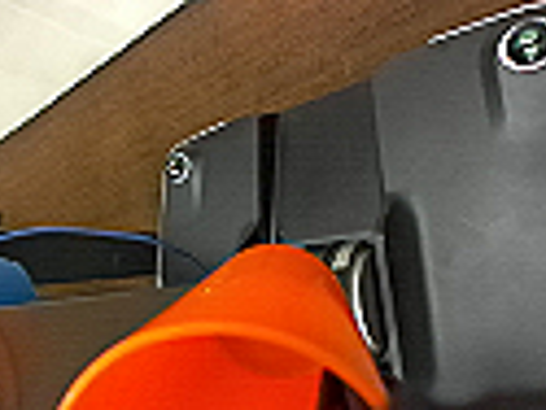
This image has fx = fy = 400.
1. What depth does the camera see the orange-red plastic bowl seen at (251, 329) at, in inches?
3.5 inches
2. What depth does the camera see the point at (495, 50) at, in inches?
16.5 inches
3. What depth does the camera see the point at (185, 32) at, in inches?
39.8 inches
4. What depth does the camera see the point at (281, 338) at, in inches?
3.4 inches
